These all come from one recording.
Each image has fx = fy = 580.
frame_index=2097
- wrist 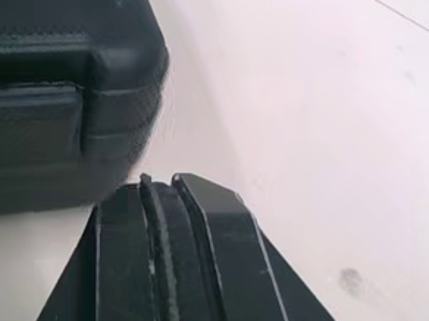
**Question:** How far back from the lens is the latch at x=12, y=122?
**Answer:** It's 11.9cm away.

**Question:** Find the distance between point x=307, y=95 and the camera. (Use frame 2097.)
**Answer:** Approximately 21.5cm.

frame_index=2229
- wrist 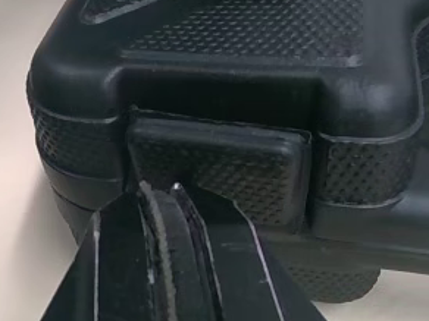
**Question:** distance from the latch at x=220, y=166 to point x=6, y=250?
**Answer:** Just about 6.8cm.

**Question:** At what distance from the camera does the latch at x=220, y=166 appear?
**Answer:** Around 10.7cm.

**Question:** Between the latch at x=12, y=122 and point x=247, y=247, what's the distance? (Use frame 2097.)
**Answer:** The distance is about 6.9cm.

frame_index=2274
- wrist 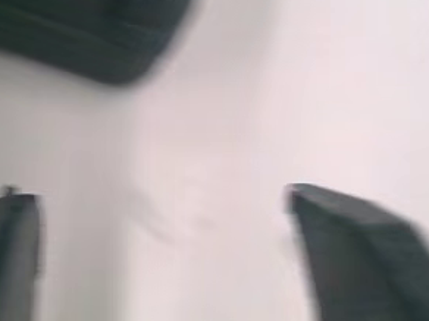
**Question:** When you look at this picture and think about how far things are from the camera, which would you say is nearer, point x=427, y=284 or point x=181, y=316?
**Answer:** That's point x=427, y=284.

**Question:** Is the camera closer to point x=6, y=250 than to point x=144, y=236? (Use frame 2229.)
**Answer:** No

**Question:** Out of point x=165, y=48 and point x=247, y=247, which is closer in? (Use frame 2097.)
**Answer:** Looks like point x=247, y=247.

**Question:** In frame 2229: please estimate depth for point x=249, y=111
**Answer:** I'd estimate 10.4cm.

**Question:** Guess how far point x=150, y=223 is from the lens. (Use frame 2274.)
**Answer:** Around 16.0cm.

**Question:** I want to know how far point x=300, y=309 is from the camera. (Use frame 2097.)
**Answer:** Somewhere near 6.7cm.

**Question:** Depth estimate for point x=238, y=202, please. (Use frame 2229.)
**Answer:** Depth: 11.2cm.

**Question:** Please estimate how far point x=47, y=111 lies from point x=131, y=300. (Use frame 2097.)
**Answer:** 6.8cm

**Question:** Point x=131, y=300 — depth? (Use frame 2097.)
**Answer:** Roughly 6.3cm.

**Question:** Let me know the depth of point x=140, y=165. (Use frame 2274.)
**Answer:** I'd say 16.7cm.

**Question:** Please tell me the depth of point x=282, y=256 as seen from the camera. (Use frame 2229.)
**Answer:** 12.2cm from the camera.

